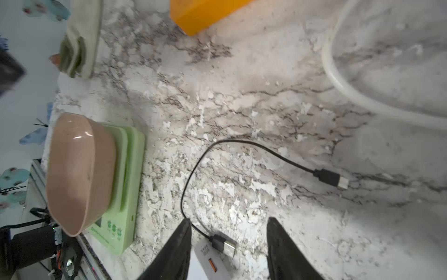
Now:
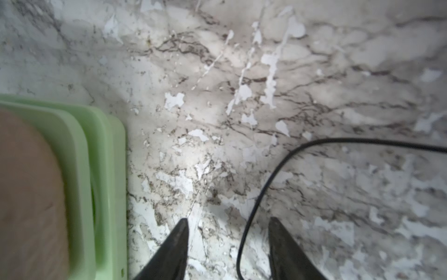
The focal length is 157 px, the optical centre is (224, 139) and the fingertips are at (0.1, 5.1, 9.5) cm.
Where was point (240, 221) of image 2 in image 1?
[188, 185]
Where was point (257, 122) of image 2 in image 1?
[197, 134]
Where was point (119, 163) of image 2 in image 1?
[139, 155]
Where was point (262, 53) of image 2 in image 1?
[199, 104]
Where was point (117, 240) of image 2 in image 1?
[132, 197]
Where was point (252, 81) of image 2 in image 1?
[195, 116]
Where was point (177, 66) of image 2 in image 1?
[169, 110]
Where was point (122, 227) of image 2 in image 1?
[136, 192]
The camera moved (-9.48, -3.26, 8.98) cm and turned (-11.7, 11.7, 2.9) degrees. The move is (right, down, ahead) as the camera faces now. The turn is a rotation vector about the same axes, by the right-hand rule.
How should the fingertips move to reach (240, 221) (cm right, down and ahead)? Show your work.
In image 1: (188, 185)
Lens distortion: small
Corrected for the turn = (188, 185) rotated by (11.7, -11.7, -2.9) degrees = (156, 156)
Shift in x = 156 - 240 = -84 px
Pixels from centre = 156 - 224 = -68 px
Depth = (focal length · move right - pixels from centre · move ahead) / shift = (157 · (-9.48) - (-68) · 8.98) / (-84) = (-1488.36 - (-610.64)) / (-84) = -877.72 / (-84) = 10.4 cm
Right of the camera ≈ 1.1 cm
Down from the camera ≈ 5.1 cm
Offset = (right, down, depth) - fingertips = (1.1, 5.1, 10.4) - (0.1, 5.1, 9.5) = (1.0, 0.0, 0.9) cm
Is that point where the fingertips would close? maybe
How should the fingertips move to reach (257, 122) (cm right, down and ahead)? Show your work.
In image 1: (197, 134)
Lens distortion: small
Corrected for the turn = (197, 134) rotated by (11.7, -11.7, -2.9) degrees = (160, 102)
Shift in x = 160 - 257 = -97 px
Pixels from centre = 160 - 224 = -64 px
Depth = (focal length · move right - pixels from centre · move ahead) / shift = (157 · (-9.48) - (-64) · 8.98) / (-97) = (-1488.36 - (-574.72)) / (-97) = -913.64 / (-97) = 9.4 cm
Right of the camera = (x - centre x) · depth / focal length = (257 - 224) · 9.4 / 157 = 2.0 cm
Down from the camera = (y - centre y) · depth / focal length = (122 - 139) · 9.4 / 157 = -1.0 cm
Offset = (right, down, depth) - fingertips = (2.0, -1.0, 9.4) - (0.1, 5.1, 9.5) = (1.9, -6.1, -0.1) cm
Is that point where the fingertips would close? no
